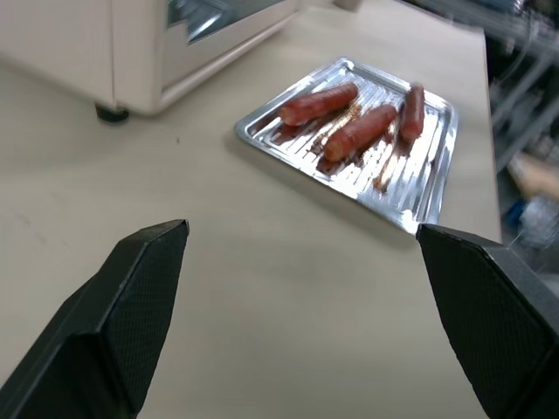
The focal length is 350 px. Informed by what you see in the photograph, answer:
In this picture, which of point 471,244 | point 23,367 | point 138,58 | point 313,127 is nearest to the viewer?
point 23,367

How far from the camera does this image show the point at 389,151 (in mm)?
298

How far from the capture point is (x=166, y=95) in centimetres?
21.8

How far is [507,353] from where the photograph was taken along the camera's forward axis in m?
0.063

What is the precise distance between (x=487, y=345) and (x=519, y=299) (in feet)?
0.039

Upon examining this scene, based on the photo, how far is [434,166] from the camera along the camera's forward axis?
0.975 feet

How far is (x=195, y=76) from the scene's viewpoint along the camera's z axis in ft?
0.810

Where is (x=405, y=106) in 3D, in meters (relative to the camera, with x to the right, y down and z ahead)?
(0.129, -0.106, 0.349)

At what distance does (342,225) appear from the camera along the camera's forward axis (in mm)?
223

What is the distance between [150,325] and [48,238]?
0.126 metres

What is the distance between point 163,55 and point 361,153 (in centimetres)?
16.5

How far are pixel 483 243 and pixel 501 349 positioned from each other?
0.96 inches

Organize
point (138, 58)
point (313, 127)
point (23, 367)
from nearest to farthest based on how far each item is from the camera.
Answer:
point (23, 367) → point (138, 58) → point (313, 127)

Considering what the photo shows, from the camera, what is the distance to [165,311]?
0.079 meters

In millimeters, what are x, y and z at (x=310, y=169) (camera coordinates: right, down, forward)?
(22, -29, 248)

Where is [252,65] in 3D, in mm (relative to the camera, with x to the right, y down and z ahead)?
(-26, -145, 342)

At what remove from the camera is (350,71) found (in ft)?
1.307

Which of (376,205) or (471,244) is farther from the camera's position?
(376,205)

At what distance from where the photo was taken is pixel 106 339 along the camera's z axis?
0.057 meters

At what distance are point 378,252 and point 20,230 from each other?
194 mm

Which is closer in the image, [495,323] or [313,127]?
[495,323]

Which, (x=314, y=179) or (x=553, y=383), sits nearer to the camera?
(x=553, y=383)

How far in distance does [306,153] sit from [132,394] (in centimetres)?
21.7
